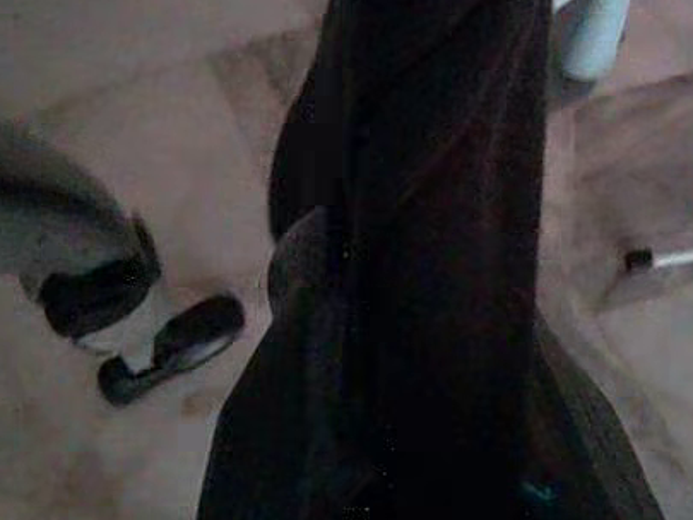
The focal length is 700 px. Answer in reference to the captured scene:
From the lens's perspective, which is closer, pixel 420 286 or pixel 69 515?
pixel 420 286

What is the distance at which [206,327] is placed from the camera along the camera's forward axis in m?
0.84

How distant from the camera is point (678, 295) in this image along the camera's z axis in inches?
35.42

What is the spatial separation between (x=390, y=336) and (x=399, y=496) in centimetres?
1.4

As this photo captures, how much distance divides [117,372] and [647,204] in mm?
720

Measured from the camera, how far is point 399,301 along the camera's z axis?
2.42 inches

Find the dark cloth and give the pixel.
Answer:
(445, 224)

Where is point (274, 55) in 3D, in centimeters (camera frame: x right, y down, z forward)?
(-11.0, -31.2, 103.6)

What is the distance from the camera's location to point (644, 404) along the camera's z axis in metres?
0.85

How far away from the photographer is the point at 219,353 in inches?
33.84

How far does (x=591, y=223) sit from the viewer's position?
936 mm

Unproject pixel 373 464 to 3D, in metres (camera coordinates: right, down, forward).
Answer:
(0.002, 0.018, 0.062)

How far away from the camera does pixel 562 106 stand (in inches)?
39.68

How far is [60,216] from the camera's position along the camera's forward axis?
0.43 meters

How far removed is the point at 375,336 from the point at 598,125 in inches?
40.17

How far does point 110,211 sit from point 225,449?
451 mm

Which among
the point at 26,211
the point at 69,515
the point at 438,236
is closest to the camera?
the point at 438,236

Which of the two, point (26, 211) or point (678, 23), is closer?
point (26, 211)
